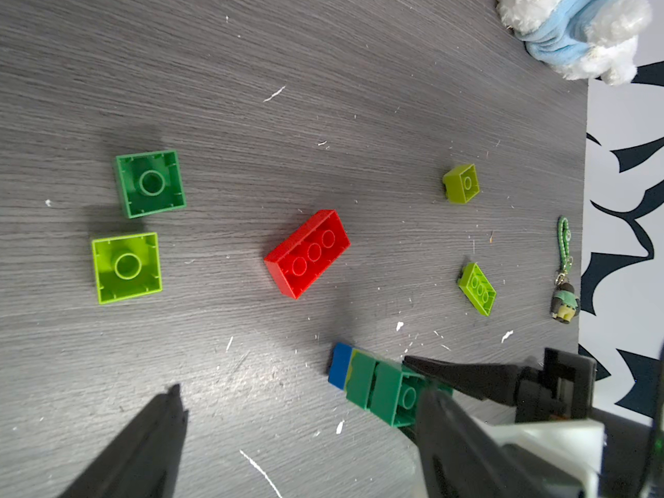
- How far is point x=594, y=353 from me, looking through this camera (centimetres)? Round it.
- I'd say 75 cm.
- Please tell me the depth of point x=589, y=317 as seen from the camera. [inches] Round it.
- About 29 in.
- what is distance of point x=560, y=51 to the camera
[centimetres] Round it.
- Approximately 47 cm.
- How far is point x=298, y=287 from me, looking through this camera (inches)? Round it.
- It's 10 in away.
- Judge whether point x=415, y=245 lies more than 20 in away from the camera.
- no
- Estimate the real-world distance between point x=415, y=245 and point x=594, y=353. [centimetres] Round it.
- Approximately 59 cm.
